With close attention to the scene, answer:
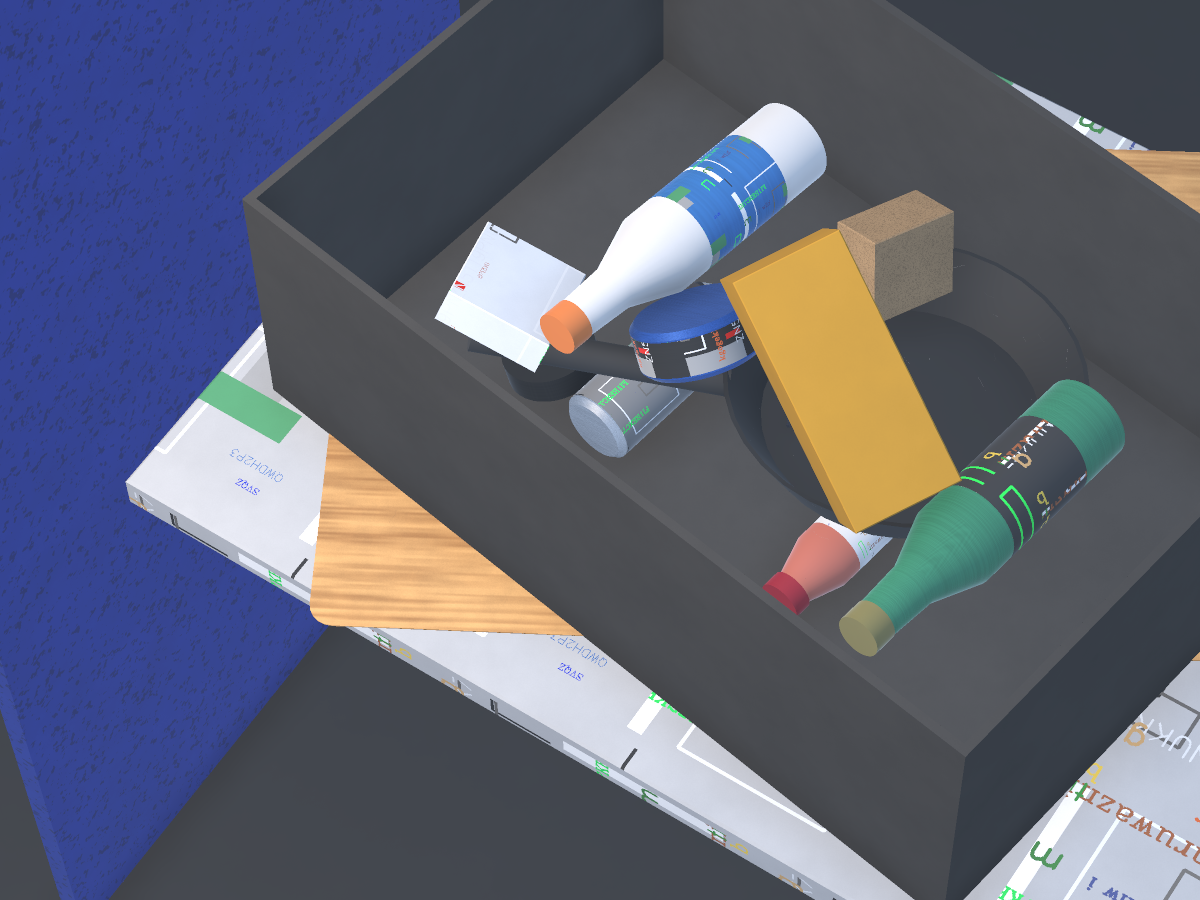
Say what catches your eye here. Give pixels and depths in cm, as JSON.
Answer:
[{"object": "box", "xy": [507, 295], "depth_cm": 239.4}, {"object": "can", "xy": [690, 336], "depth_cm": 234.6}]

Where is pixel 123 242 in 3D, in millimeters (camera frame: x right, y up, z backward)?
(-354, 154, -2757)

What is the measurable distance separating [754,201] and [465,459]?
0.831 feet

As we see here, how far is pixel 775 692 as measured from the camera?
228.4cm

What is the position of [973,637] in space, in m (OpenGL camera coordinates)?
(0.246, -0.123, -2.441)

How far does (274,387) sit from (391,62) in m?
0.537

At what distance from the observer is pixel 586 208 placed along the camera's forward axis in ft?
8.647

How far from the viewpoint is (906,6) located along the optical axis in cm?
388.6

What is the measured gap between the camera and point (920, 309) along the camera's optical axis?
2.509m

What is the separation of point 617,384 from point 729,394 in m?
0.106

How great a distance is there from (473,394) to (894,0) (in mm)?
1680

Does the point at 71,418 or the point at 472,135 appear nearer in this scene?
the point at 472,135

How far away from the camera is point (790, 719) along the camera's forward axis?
7.529 ft

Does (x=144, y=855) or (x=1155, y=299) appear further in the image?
(x=144, y=855)

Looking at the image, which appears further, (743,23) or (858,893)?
(743,23)

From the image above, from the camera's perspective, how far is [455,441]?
2.387m

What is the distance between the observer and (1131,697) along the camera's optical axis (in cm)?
236.7

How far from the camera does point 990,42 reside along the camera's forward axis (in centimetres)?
385.8
